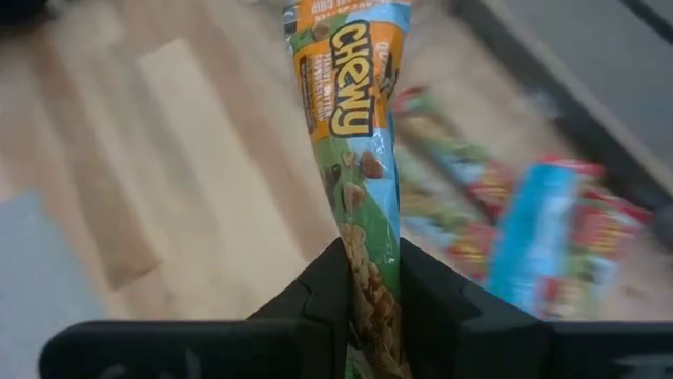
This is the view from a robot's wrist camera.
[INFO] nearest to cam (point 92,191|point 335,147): point 335,147
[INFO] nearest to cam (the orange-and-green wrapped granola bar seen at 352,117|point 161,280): the orange-and-green wrapped granola bar seen at 352,117
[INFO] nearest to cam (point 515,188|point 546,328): point 546,328
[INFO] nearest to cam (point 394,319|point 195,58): point 394,319
